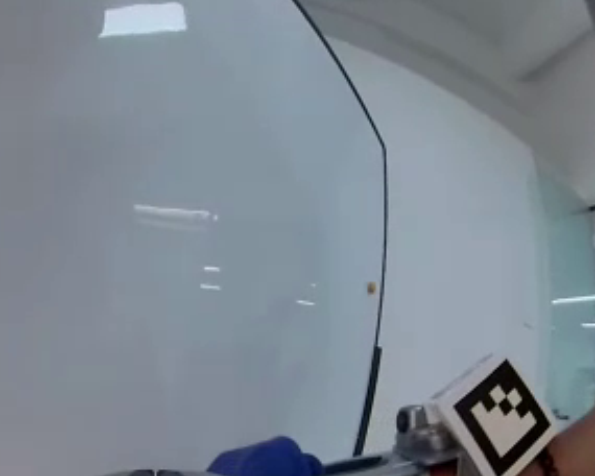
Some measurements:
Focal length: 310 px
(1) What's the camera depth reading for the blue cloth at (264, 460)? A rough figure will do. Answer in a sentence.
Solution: It's 0.18 m away.
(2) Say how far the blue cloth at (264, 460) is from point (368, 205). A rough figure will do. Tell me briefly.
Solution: Straight line: 0.67 m.
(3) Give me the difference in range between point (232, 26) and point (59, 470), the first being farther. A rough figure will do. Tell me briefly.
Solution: 0.25 m farther.
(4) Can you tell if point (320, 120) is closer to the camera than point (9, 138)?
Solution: no
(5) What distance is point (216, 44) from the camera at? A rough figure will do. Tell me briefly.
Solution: Maybe 0.34 m.
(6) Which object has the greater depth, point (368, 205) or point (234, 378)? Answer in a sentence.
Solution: Point (368, 205) is further away.
